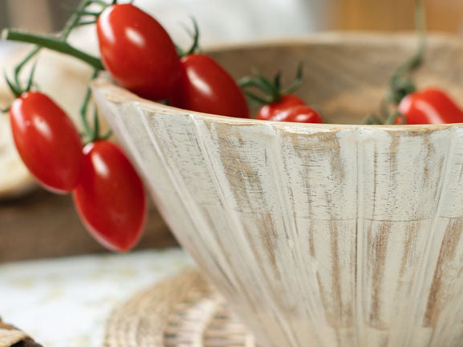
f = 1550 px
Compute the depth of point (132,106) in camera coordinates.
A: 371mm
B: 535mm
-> B
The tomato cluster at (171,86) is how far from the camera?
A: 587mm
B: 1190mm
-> A
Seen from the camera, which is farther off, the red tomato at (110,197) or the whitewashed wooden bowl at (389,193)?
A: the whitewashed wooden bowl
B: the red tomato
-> B
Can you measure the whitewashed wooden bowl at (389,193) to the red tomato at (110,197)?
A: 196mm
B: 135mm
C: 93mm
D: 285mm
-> B
